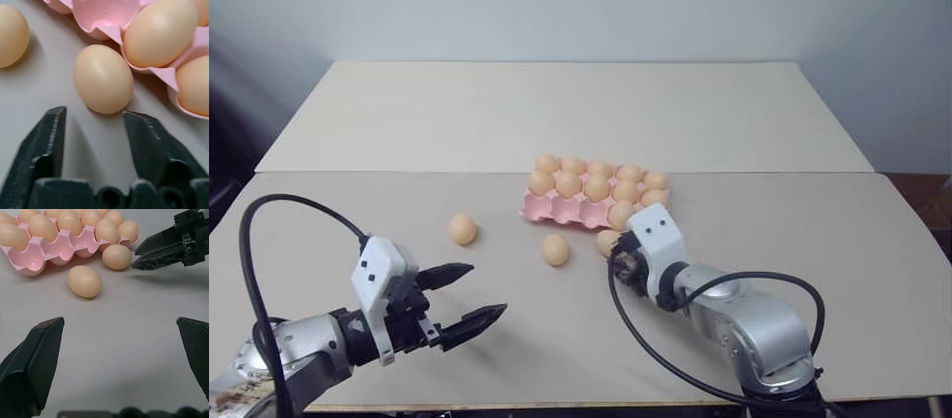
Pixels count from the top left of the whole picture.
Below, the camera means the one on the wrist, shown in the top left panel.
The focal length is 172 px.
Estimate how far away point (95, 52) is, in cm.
10.9
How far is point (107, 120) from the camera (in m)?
0.12
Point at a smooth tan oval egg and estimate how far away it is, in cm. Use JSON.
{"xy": [103, 79], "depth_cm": 10.0}
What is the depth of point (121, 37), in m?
0.12
